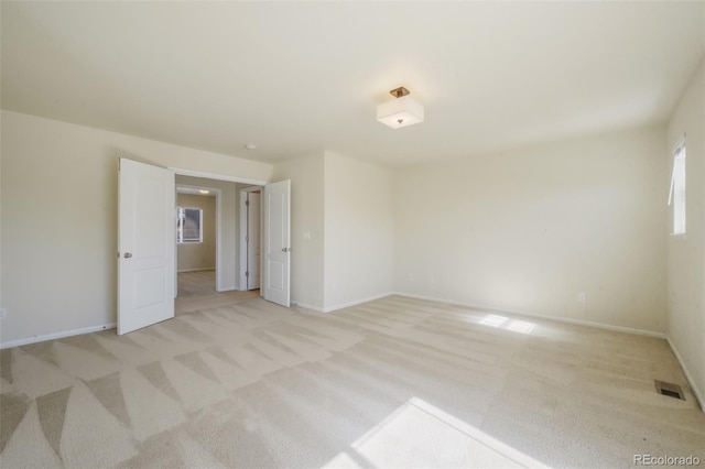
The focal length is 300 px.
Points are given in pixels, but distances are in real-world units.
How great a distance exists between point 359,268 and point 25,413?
13.3 ft

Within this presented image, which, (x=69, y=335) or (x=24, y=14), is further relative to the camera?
(x=69, y=335)

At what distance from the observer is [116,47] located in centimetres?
208

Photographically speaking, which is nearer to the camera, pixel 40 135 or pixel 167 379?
pixel 167 379

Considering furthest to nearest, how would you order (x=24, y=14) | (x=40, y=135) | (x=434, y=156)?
(x=434, y=156) > (x=40, y=135) > (x=24, y=14)

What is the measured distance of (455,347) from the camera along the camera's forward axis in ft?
10.5

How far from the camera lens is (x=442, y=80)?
2.51 m

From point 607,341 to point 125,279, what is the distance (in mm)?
5634

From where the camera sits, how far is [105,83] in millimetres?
2557

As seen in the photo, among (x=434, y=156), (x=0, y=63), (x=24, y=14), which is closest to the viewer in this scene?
(x=24, y=14)

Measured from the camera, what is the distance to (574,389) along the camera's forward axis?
92.1 inches

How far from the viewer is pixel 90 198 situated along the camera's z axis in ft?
12.1

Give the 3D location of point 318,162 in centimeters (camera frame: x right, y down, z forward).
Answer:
(-53, -113, 473)

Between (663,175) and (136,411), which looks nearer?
(136,411)

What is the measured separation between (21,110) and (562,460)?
5.46 meters

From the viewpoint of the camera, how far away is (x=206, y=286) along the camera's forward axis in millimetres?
6758

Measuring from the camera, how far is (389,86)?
261 cm

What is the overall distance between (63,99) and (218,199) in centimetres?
375

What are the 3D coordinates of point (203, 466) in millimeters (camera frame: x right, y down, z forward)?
(-773, 1200, 1558)

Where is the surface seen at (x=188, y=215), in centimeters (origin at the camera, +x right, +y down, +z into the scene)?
(-512, -60, 942)

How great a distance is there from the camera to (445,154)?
16.1ft

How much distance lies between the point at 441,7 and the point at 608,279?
396 centimetres

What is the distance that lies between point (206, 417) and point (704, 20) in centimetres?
393
